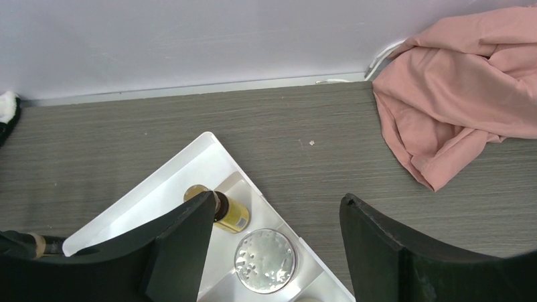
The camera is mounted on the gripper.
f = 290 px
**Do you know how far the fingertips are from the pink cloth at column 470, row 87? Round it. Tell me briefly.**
0.34 m, roughly.

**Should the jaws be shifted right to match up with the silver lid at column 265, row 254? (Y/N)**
N

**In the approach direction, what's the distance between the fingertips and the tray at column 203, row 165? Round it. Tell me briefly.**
0.21 m in the pointing direction.

